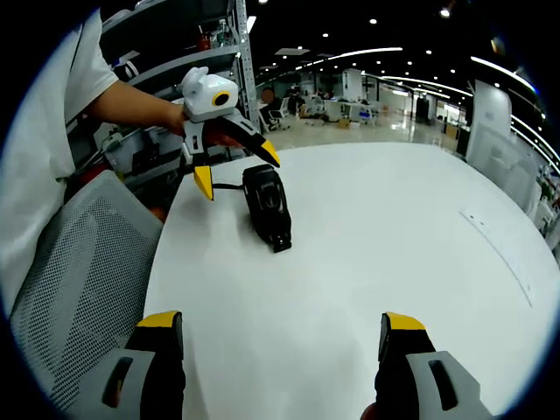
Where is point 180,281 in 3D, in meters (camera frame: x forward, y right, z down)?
(0.210, -0.136, 0.080)

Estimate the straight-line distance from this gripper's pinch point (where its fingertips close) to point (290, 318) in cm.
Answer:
5.4

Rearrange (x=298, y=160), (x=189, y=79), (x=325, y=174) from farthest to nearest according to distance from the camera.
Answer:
(x=298, y=160), (x=325, y=174), (x=189, y=79)

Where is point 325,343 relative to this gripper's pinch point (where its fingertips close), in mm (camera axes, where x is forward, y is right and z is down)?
(15, 34, 51)

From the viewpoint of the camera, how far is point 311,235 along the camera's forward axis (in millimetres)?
258

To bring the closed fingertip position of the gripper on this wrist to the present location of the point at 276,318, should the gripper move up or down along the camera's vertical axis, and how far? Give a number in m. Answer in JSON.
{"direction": "down", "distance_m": 0.036}

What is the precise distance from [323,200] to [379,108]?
5.880 m

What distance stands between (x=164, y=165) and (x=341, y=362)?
121.9 centimetres

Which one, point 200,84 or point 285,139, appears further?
point 285,139

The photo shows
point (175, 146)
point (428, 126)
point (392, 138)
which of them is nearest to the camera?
point (175, 146)

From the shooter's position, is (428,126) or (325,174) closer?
(325,174)

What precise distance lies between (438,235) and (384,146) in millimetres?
483

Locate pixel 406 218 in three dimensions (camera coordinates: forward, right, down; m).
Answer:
(0.261, 0.205, -0.005)

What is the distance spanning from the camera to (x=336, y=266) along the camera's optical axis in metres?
0.211

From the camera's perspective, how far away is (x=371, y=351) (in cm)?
12.5

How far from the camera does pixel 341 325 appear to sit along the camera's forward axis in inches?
6.01

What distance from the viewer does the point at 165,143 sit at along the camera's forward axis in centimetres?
100.4

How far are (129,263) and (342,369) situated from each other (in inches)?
12.58

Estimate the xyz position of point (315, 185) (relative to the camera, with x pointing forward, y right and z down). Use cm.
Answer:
(37.0, 6.6, -7.4)

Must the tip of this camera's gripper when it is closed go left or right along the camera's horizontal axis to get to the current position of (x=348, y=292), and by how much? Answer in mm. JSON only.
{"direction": "right", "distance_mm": 66}

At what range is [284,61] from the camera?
4.081m

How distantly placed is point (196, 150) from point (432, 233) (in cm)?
38.5

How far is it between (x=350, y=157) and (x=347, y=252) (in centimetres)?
36.3

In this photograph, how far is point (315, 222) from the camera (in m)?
0.278

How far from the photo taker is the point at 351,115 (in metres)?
3.952

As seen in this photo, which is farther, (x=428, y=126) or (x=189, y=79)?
(x=428, y=126)

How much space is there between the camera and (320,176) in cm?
40.1
